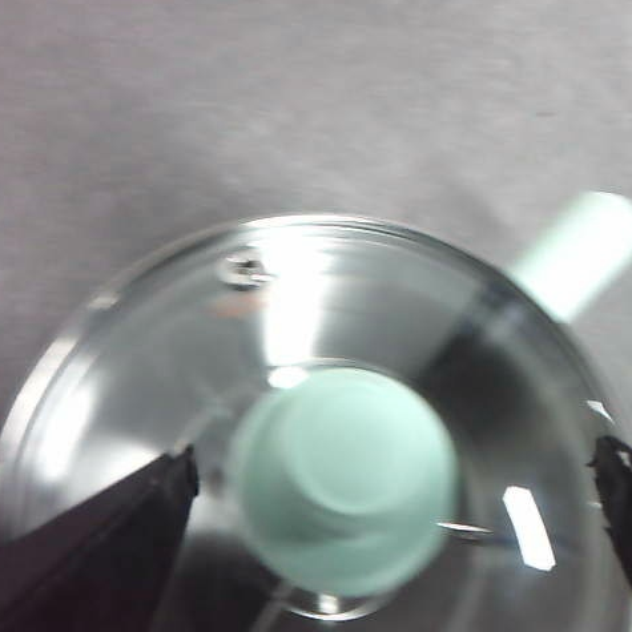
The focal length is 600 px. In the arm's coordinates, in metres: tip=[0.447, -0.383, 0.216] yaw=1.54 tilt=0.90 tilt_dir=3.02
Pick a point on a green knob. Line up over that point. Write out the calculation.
Green knob: pixel (343, 476)
Going straight down, the gripper lands at: (402, 458)
Gap right in the picture ~ -0.012 m
Gap up in the picture ~ -0.005 m
Picture right, in the arm's axes = (cos(yaw), sin(yaw)) = (cos(1.54), sin(1.54)) = (0.031, 1.000)
Picture up, in the arm's axes = (-sin(yaw), cos(yaw)) = (-1.000, 0.031)
Move = gap right * picture right + gap up * picture up = -0.012 * (0.031, 1.000) + (-0.005) * (-1.000, 0.031) = (0.005, -0.012) m
Goal = tip + move = (0.447, -0.383) + (0.005, -0.012) = (0.452, -0.395) m
Length of the move = sqrt(0.005**2 + (-0.012)**2) = 0.013 m
Lined up already (within 0.02 m)? 0.013 < 0.02, so yes
